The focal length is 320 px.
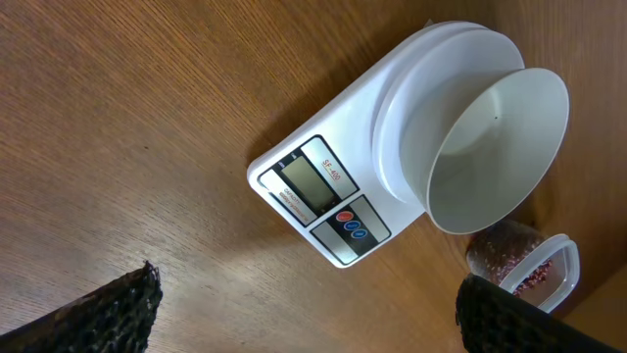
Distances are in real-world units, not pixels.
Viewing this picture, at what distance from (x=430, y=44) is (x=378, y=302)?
1.001ft

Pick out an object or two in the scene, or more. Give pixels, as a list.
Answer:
- clear plastic tub [557,264]

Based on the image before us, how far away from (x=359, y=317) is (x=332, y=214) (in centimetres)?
19.3

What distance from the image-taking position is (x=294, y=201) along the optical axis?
0.248 meters

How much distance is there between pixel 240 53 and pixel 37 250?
18.3 centimetres

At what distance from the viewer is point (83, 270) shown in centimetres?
22.3

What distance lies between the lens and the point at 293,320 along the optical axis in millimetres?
344

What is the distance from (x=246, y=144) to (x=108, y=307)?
6.49 inches

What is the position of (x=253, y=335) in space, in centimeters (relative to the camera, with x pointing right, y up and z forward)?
(-6.3, -16.6, 33.0)

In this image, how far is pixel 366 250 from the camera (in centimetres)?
30.8

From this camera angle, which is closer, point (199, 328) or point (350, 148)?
point (350, 148)

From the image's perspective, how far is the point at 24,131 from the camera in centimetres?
17.2

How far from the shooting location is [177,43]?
18.2cm

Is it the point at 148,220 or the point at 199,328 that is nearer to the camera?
the point at 148,220

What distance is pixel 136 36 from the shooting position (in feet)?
0.566

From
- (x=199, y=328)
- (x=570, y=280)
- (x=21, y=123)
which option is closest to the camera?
(x=21, y=123)

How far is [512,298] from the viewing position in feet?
0.251

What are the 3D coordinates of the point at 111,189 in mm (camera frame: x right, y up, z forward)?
(-132, -8, 205)
